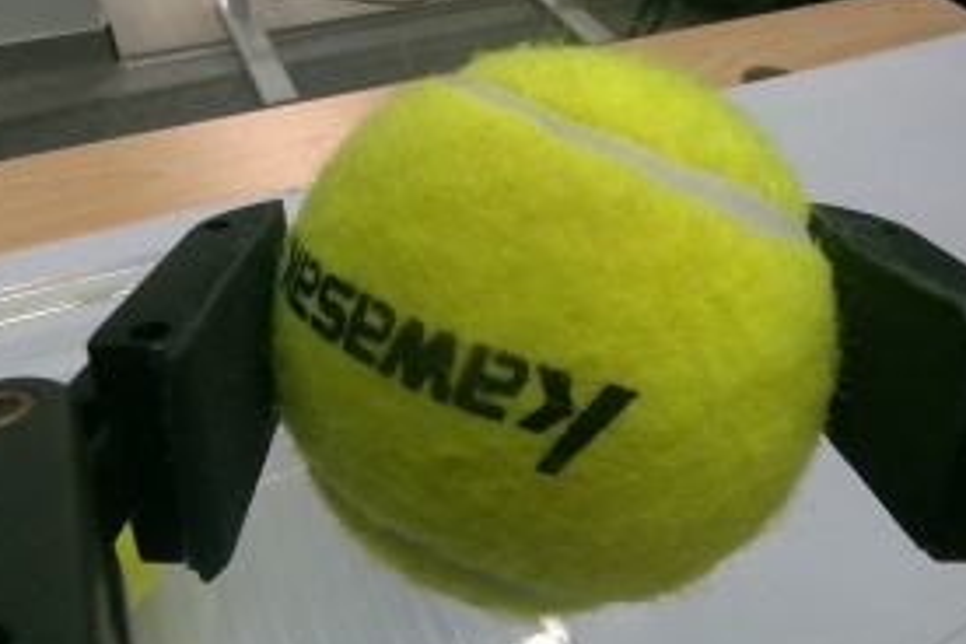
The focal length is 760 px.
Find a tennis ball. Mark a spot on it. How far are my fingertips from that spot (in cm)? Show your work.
Where the fingertips would meet: pixel (526, 289), depth ≈ 10.8 cm
Tennis ball: pixel (558, 344), depth ≈ 7.8 cm
Ahead = object depth − fingertip depth = 7.8 − 10.8 = -3.0 cm
Right of the fingertips ≈ 0.2 cm
Down from the fingertips ≈ 0.7 cm
Total distance = √(ahead² + right² + down²) = √((-3.0)² + 0.2² + 0.7²) = 3.1 cm
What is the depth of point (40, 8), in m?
1.57
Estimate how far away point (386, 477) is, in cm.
8.9
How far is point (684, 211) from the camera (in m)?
0.08
